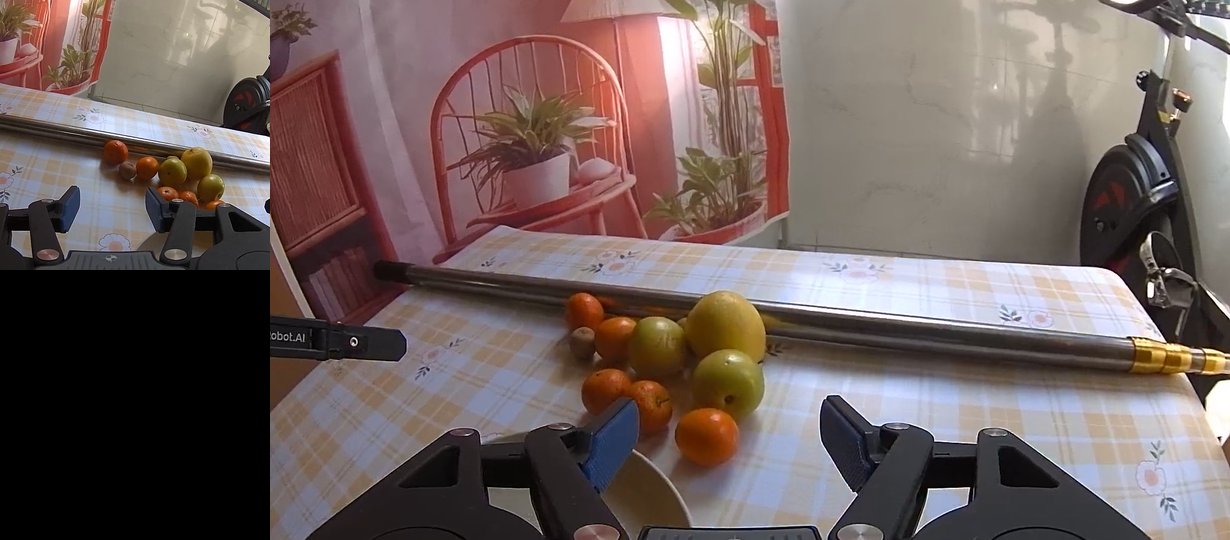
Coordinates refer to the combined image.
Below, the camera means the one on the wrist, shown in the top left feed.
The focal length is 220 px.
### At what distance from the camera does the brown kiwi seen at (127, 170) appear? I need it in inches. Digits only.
12.5

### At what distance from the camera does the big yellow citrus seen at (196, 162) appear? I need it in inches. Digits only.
13.3

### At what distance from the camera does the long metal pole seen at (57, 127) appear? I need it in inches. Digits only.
13.4

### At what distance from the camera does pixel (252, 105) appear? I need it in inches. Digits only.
47.1

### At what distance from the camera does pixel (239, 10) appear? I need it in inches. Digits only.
46.7

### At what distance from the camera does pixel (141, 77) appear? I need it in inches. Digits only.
56.1

